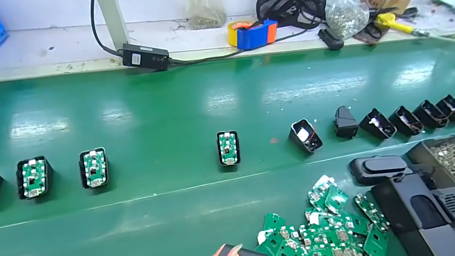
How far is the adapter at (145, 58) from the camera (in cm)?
60.0
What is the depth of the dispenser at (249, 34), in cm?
73.3
